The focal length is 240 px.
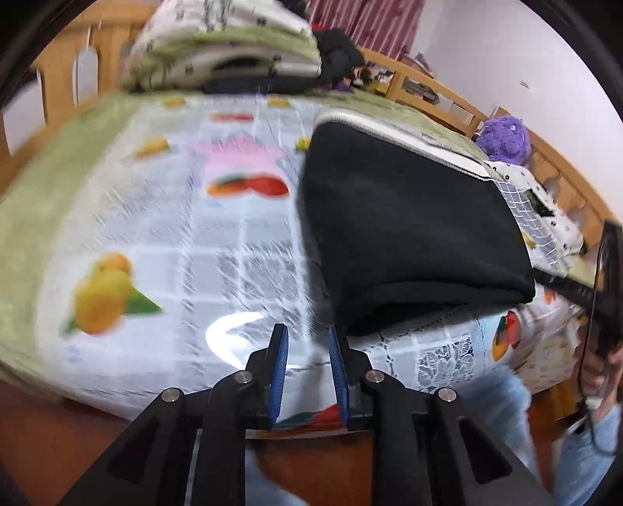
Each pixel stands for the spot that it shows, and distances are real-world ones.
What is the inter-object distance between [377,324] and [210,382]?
0.375 feet

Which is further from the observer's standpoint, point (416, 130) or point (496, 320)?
point (416, 130)

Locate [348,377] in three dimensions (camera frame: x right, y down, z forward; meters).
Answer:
(0.014, 0.038, 0.078)

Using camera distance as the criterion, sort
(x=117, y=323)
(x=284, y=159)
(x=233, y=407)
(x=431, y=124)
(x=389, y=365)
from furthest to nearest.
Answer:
(x=431, y=124) > (x=284, y=159) > (x=389, y=365) > (x=117, y=323) > (x=233, y=407)

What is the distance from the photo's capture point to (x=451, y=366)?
170 mm

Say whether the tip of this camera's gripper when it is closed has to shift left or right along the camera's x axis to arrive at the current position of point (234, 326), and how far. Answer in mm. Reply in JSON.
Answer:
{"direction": "left", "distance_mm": 45}

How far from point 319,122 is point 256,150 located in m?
0.093

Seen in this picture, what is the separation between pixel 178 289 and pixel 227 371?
6.5cm

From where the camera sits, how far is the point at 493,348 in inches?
7.60

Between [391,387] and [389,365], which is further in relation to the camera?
[389,365]

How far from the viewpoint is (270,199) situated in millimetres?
225

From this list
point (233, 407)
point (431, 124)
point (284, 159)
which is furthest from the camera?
point (431, 124)

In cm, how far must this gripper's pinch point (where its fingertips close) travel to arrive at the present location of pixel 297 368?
2.7

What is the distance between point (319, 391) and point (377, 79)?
2159mm

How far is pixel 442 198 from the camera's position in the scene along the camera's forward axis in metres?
0.232

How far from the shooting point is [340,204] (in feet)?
0.607

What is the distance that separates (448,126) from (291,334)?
1.624m

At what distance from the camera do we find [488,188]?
0.936 feet

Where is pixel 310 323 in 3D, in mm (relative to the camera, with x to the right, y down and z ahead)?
(2, 35, 156)

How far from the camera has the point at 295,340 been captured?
0.147 metres

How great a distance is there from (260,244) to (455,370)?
20.0 cm

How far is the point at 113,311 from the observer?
0.120 metres

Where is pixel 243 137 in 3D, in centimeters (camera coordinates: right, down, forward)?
(-9.6, -19.9, 31.2)

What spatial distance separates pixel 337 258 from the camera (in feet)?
0.523

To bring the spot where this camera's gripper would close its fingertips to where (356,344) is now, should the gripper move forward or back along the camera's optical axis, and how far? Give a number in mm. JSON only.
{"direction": "forward", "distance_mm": 24}

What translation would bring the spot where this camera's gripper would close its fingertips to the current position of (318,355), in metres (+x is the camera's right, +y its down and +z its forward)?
(0.007, 0.019, 0.015)
